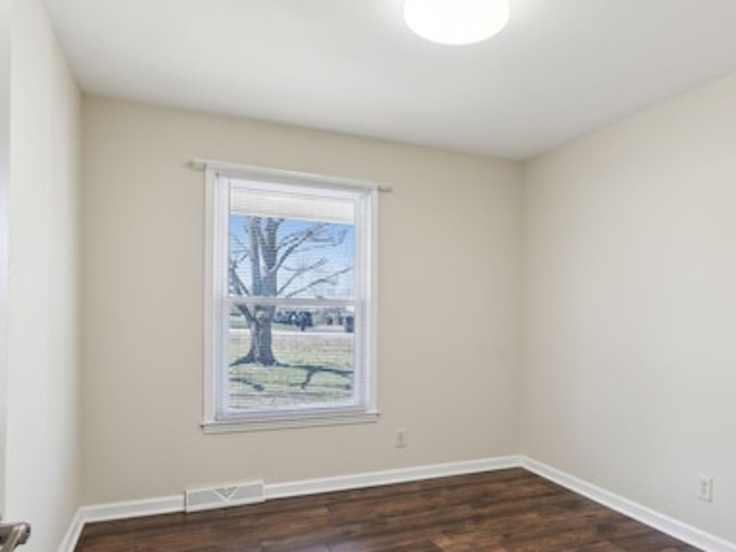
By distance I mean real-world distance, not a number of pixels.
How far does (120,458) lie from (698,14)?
377cm

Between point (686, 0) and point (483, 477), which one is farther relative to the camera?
point (483, 477)

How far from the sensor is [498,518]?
2.99 m

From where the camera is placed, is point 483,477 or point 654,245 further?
point 483,477

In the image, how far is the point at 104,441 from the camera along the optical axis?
3228 millimetres

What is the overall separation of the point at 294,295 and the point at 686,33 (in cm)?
271

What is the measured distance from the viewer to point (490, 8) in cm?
207

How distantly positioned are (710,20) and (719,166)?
79 cm

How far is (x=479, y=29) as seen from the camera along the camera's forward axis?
2157 mm

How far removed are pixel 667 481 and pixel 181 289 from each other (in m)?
3.14

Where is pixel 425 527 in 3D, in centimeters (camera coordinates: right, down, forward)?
(34, 145, 289)

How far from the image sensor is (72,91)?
3.04 m

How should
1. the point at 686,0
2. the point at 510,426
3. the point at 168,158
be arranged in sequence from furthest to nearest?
the point at 510,426
the point at 168,158
the point at 686,0

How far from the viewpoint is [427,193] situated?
3.98m

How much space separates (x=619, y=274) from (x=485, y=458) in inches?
70.7

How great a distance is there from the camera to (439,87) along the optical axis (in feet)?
9.75

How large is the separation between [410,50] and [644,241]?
1.77m

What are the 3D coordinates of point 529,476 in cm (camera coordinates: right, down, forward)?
(125, 154, 379)

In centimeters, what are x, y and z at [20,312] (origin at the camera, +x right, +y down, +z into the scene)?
(-120, 14, 200)

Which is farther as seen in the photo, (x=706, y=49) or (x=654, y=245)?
(x=654, y=245)

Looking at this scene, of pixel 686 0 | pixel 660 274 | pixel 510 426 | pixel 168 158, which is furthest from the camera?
pixel 510 426

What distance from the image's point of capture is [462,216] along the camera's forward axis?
406 cm

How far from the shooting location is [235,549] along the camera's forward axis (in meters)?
2.72
